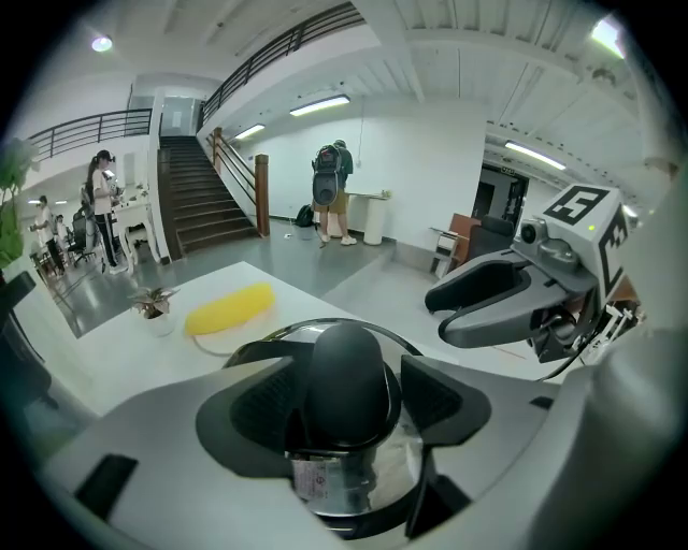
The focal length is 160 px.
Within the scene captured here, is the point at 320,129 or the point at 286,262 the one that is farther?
the point at 320,129

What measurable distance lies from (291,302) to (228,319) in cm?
12.8

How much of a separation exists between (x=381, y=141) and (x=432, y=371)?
3.19 m

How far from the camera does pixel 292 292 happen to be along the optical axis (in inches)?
14.03

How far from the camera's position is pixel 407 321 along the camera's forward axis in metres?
1.46

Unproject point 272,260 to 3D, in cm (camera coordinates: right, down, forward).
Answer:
(-82.8, -19.2, 170.9)

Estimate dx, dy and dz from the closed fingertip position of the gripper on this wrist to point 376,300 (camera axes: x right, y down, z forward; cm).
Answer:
(30.8, 18.8, 159.5)

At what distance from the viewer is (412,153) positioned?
2072mm

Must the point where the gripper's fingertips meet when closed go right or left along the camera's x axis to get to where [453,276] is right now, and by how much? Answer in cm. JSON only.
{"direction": "right", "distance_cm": 10.1}

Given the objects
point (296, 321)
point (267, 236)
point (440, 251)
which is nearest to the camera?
point (296, 321)

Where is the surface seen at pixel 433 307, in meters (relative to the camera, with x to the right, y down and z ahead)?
(0.089, 0.031, 0.154)

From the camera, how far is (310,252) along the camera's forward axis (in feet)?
6.53

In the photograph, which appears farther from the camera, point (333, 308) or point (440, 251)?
point (440, 251)

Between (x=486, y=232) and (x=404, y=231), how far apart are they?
4.521 ft

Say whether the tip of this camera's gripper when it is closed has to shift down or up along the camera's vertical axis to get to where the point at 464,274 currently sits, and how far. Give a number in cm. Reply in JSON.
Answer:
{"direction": "up", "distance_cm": 5.7}

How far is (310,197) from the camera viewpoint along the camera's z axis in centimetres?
324.2

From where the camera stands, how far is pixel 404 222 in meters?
2.54

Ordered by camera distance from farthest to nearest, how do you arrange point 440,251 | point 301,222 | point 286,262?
1. point 301,222
2. point 440,251
3. point 286,262

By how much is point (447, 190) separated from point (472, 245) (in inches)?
47.30

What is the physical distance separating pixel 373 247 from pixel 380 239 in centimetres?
21.6

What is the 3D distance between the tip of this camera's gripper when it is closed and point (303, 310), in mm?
219

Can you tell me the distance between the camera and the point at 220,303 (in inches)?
8.85

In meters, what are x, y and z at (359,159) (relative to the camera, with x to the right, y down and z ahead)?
(0.219, -2.084, 2.488)

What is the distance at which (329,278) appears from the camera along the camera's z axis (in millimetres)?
1467

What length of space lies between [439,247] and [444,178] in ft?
3.60

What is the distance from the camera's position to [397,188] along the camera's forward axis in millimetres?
2404

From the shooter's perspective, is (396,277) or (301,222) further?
(301,222)
